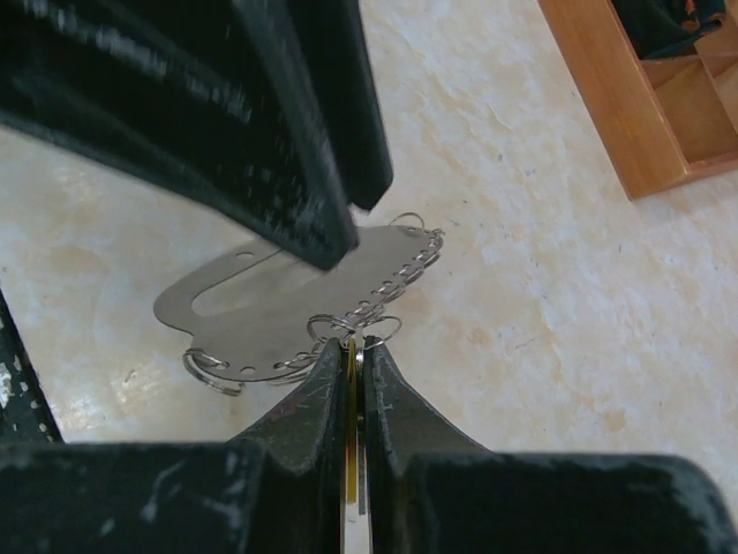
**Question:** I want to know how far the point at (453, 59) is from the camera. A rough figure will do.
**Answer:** approximately 35 centimeters

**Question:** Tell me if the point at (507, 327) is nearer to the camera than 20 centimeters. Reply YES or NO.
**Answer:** NO

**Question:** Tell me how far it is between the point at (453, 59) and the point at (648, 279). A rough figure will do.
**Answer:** approximately 22 centimeters

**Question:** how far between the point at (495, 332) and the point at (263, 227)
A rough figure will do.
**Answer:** approximately 22 centimeters

